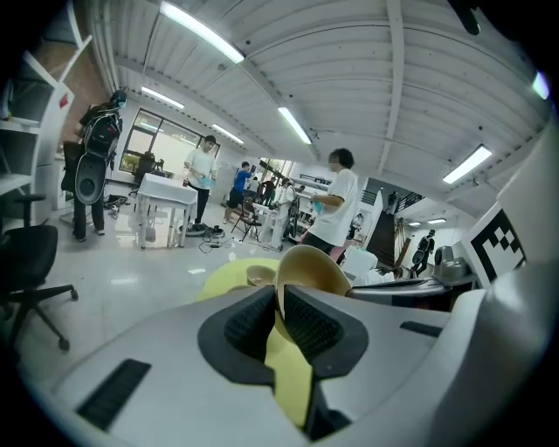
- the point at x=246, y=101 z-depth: 2.36 m
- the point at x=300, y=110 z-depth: 2.24 m
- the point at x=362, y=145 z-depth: 2.54 m
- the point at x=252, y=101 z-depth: 2.33 m
